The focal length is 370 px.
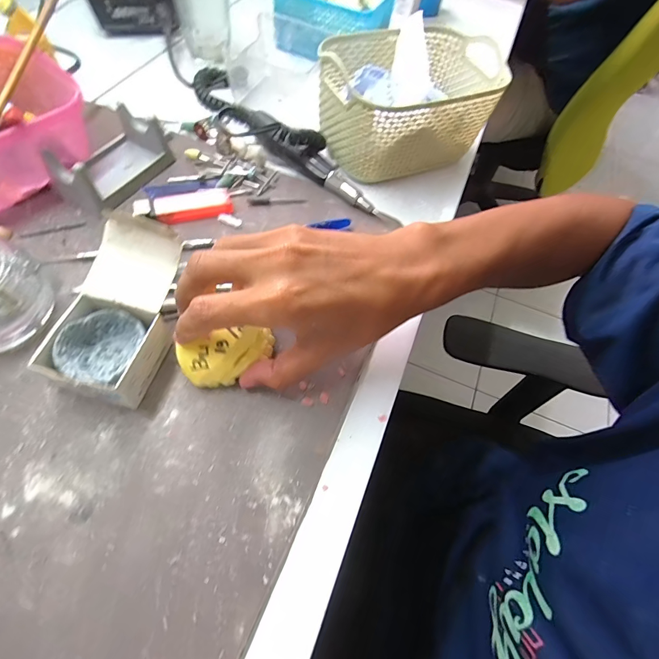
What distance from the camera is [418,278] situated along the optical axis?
0.734 ft

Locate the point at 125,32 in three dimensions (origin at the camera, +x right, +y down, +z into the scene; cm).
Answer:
(-25.5, -37.1, 47.0)

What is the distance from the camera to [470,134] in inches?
14.68

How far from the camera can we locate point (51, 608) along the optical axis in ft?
0.59

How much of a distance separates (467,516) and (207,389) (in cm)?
33.5

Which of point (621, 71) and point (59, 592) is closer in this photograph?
point (59, 592)

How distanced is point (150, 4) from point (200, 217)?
12.97 inches

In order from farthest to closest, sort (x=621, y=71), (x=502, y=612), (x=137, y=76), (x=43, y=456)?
(x=621, y=71) → (x=137, y=76) → (x=502, y=612) → (x=43, y=456)

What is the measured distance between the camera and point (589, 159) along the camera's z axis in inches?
44.73

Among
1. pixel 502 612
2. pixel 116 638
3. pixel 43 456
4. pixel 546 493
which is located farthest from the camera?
pixel 546 493

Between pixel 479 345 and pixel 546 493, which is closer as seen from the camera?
pixel 546 493

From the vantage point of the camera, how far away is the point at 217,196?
331 millimetres

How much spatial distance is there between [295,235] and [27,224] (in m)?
0.25

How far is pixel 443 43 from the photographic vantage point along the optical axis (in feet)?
1.30

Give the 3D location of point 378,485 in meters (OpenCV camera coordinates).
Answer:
(0.060, 0.192, 0.458)

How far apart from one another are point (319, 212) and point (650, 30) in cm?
93.5

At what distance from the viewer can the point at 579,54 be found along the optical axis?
92.9cm

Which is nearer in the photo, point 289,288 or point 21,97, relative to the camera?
point 289,288

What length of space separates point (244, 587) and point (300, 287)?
163mm

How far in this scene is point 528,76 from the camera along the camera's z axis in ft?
3.12

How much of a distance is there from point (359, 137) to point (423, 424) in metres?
0.38

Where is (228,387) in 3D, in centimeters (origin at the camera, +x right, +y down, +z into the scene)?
(-6.9, 4.0, 25.1)

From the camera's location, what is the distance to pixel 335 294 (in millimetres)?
203
